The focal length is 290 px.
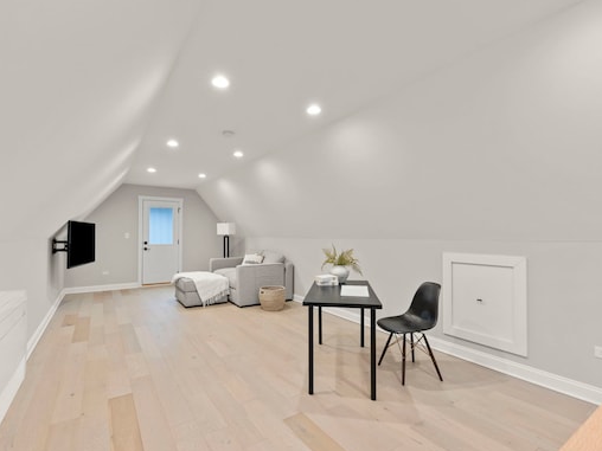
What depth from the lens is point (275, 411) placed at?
6.10 feet

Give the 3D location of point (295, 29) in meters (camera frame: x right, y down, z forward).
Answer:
(-0.04, -1.14, 1.73)

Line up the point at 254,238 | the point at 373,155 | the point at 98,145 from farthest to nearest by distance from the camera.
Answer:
the point at 254,238 → the point at 373,155 → the point at 98,145

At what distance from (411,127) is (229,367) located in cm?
258

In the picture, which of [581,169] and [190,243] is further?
[190,243]

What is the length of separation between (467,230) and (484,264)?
1.11ft

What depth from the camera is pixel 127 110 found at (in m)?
2.10

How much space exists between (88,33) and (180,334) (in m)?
3.06

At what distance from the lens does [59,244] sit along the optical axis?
13.3 ft

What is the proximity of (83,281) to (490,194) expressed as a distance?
6849 mm

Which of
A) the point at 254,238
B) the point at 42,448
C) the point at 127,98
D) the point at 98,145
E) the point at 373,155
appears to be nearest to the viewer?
the point at 42,448

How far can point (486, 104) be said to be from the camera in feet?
6.71

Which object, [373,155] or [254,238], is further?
[254,238]

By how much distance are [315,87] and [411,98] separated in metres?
0.75

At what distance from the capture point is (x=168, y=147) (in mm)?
3881

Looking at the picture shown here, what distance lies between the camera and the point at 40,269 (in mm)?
3348

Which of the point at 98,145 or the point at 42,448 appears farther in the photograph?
the point at 98,145

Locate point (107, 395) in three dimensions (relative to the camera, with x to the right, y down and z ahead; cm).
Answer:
(-143, 126, 197)

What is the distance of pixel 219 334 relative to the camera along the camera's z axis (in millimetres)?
3296

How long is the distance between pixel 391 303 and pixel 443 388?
136 centimetres

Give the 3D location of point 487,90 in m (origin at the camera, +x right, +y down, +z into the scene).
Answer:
(1.20, -0.87, 1.99)

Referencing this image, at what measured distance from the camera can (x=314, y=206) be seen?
162 inches

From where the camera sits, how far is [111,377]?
88.0 inches
